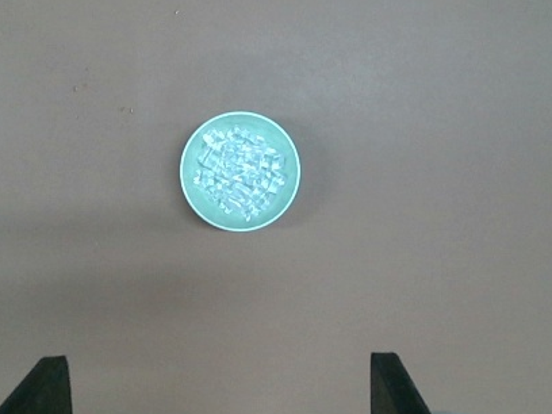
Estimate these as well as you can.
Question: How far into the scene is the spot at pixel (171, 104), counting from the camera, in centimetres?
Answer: 61.8 cm

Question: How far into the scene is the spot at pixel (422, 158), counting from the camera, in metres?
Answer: 0.651 m

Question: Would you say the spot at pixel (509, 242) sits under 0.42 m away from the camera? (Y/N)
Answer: N

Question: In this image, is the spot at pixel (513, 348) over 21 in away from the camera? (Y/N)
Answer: Y

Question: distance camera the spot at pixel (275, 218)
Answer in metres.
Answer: 0.598 m

